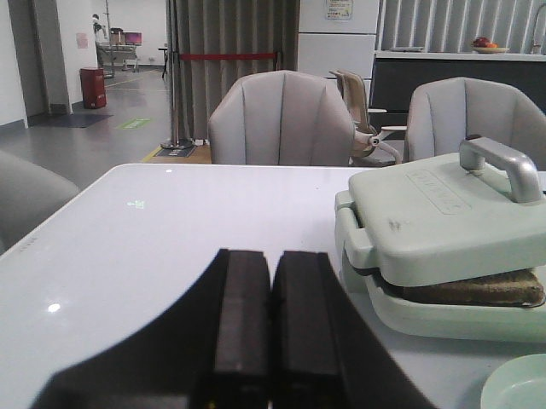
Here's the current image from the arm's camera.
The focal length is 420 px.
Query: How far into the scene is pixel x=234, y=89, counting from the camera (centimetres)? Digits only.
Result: 145.2
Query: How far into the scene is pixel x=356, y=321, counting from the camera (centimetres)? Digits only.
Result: 8.5
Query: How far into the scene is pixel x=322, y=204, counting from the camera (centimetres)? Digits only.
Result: 72.1
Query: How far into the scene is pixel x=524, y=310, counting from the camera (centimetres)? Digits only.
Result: 35.0
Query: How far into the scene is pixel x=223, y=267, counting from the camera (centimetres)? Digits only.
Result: 10.4
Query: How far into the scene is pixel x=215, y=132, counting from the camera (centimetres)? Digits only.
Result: 139.6
